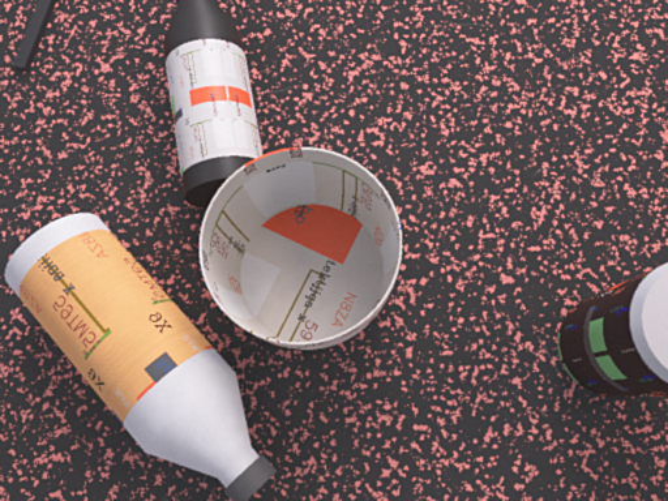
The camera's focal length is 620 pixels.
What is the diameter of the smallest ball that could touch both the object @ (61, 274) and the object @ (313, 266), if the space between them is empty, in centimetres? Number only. 2.5
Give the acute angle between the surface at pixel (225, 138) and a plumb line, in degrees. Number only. 72
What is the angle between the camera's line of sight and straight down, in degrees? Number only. 14
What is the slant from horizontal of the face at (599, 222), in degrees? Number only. 0
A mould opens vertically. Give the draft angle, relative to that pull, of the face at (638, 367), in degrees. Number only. 0
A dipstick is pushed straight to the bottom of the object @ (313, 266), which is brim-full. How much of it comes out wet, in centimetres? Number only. 8.5
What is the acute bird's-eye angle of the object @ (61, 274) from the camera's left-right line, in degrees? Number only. 47
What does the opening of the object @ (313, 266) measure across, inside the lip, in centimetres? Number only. 11.2
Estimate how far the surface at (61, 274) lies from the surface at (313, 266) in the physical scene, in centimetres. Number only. 16.1
